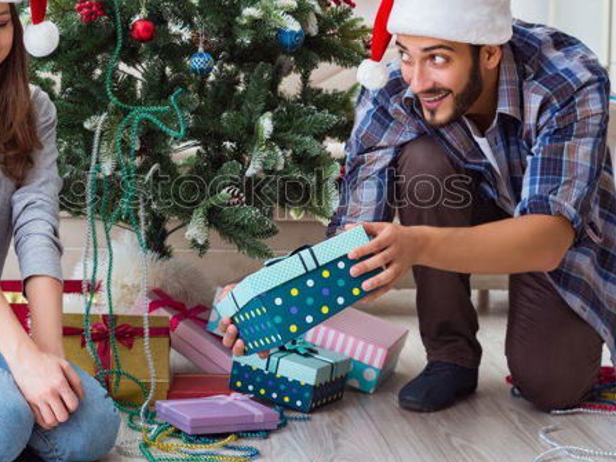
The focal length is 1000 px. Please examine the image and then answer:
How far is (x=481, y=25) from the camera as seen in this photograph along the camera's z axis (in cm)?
162

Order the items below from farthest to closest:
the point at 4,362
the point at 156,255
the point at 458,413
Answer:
1. the point at 156,255
2. the point at 458,413
3. the point at 4,362

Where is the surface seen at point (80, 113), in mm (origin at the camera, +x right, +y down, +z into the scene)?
(-470, -242, 2046)

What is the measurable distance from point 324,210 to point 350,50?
0.37 meters

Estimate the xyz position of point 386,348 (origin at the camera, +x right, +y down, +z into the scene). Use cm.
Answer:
(15, 23, 195)

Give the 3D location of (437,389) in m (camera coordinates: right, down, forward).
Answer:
(0.23, 0.29, 1.84)

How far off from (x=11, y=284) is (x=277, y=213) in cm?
79

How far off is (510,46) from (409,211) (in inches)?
13.9

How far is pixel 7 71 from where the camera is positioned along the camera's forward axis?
161 cm

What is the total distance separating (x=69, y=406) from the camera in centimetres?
141

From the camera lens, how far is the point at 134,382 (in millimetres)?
1801

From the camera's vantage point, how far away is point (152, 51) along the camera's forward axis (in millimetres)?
2084

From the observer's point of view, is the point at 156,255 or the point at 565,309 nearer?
the point at 565,309

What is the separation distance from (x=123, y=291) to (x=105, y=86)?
0.42 metres

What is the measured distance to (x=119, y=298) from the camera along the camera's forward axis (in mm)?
2002

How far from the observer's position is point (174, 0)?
2057 mm

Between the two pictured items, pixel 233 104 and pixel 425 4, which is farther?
pixel 233 104

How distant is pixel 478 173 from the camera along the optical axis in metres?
1.86

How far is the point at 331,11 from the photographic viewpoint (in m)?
2.21

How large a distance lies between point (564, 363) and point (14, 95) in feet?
3.45

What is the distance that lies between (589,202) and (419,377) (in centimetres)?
47

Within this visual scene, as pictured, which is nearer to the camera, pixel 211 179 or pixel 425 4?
pixel 425 4

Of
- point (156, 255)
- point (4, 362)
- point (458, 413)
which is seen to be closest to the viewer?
point (4, 362)
